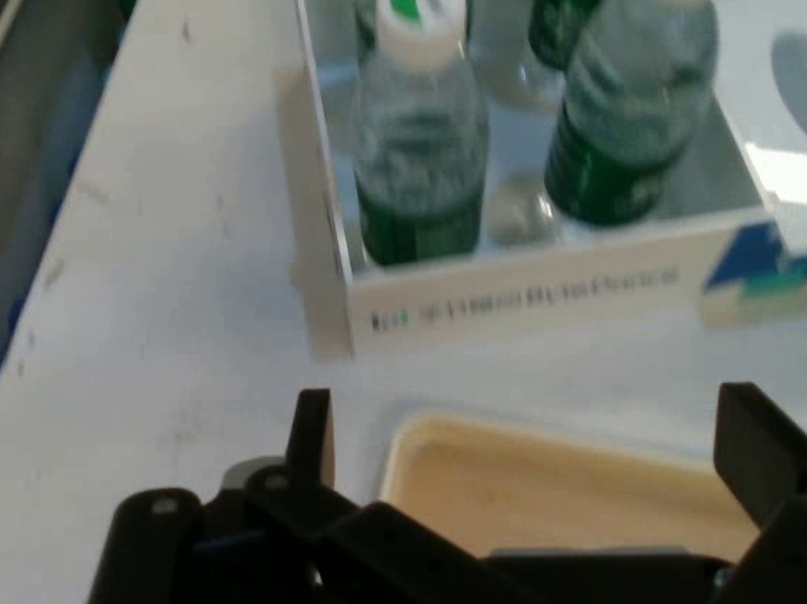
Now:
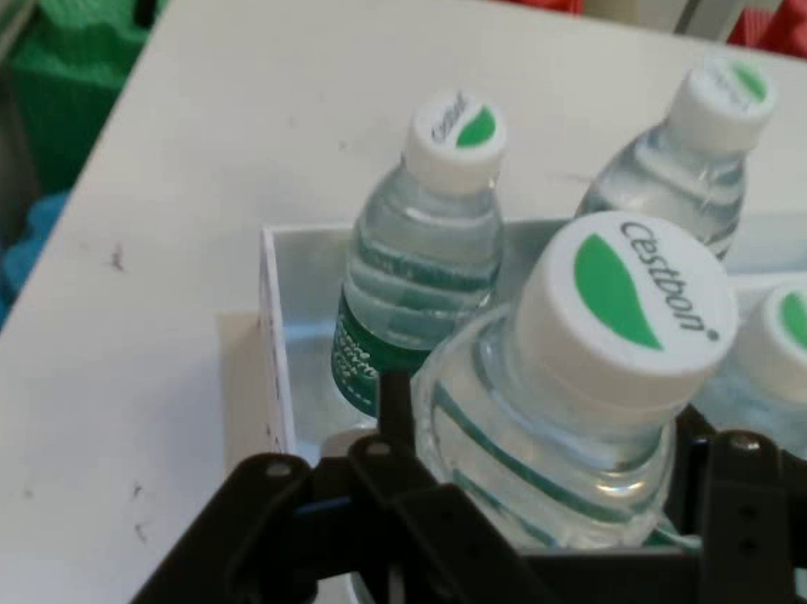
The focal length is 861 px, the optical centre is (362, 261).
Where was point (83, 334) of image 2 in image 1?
[166, 93]
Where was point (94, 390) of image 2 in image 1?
[180, 133]
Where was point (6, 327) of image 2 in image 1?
[105, 93]
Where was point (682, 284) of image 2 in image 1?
out of view
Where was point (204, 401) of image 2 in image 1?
[267, 135]
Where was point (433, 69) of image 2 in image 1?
out of view
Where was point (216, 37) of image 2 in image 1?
out of view
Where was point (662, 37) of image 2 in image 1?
out of view
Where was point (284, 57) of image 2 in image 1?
out of view
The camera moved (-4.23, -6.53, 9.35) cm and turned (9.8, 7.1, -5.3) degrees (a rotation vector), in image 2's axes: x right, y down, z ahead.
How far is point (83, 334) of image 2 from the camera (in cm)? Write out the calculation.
Match in image 1: (166, 93)
Lens distortion: small
Corrected for the turn = (166, 93) rotated by (-9.8, -7.1, 5.3) degrees = (65, 217)
Disparity in y = 217 − 334 = -117 px
Pixels from centre = 217 − 261 = -44 px
Depth = (focal length × move down − pixels from centre × move ahead) ÷ disparity = (861 × (-6.53) − (-44) × 9.35) ÷ (-117) = (-5622.33 − (-411.4)) ÷ (-117) = -5210.93 ÷ (-117) = 44.5 cm
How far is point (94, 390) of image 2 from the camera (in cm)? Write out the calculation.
Match in image 1: (180, 133)
Lens distortion: small
Corrected for the turn = (180, 133) rotated by (-9.8, -7.1, 5.3) degrees = (74, 258)
Disparity in y = 258 − 390 = -132 px
Pixels from centre = 258 − 261 = -3 px
Depth = (focal length × move down − pixels from centre × move ahead) ÷ disparity = (861 × (-6.53) − (-3) × 9.35) ÷ (-132) = (-5622.33 − (-28.05)) ÷ (-132) = -5594.28 ÷ (-132) = 42.4 cm
